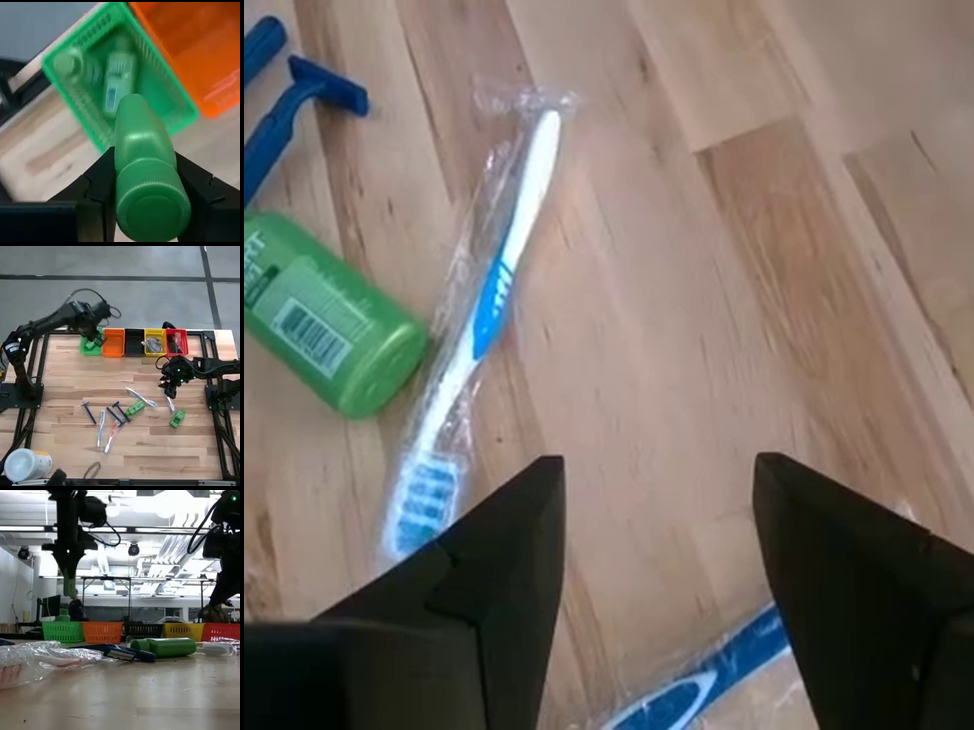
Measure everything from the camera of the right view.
To center on the toothbrush @ <488, 309>, the arm must translate left.
The TCP must translate sideways to align with the bottle @ <301, 305>, by eleven centimetres to the left.
Projected onto the approach axis, the distance from the fingertips to the toothbrush @ <488, 309> comes to eleven centimetres.
Only counting the approach direction, the bottle @ <301, 305> is forward of the fingertip plane by eleven centimetres.
